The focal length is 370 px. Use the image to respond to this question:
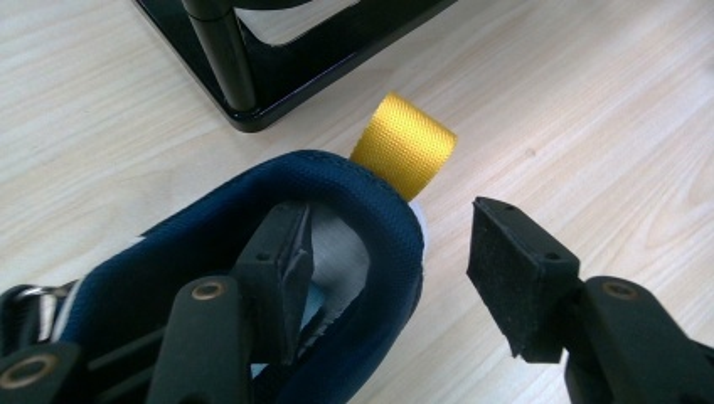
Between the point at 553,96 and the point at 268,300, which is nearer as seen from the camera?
the point at 268,300

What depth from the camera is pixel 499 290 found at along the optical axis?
8.9 centimetres

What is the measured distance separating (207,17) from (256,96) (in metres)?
0.06

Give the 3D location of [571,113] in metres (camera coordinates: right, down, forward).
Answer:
(0.131, -0.053, 0.220)

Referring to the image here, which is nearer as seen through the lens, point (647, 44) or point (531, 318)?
point (531, 318)

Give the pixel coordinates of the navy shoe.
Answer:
(337, 219)

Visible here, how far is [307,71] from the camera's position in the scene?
19.5 centimetres

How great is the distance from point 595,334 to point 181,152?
0.19 m

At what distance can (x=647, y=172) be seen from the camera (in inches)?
8.48

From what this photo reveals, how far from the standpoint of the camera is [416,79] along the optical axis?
0.21 meters

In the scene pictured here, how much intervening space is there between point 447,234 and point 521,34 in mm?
143

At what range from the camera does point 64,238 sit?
0.17 m

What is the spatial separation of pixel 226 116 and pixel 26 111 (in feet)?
0.33

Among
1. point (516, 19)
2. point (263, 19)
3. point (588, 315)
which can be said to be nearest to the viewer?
point (588, 315)

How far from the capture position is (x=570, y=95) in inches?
8.80

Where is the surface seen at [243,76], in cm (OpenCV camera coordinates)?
(-4.9, -5.5, 15.9)

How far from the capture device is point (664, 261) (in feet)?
0.66

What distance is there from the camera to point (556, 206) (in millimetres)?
203
